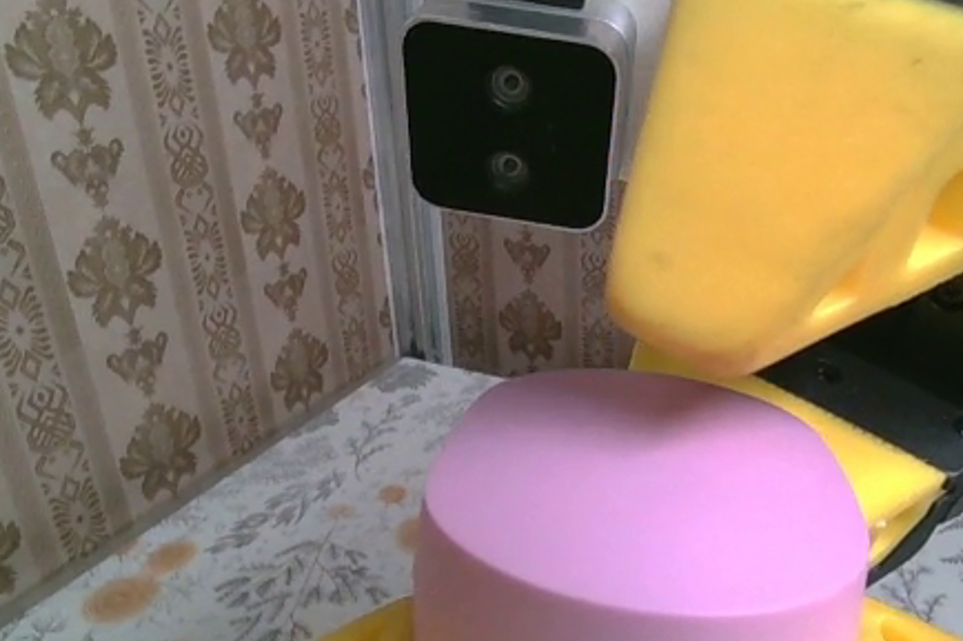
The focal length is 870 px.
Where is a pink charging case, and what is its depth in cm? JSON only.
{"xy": [642, 564], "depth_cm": 6.1}
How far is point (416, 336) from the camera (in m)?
0.848
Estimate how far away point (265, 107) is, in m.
0.652
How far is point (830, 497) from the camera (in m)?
0.072
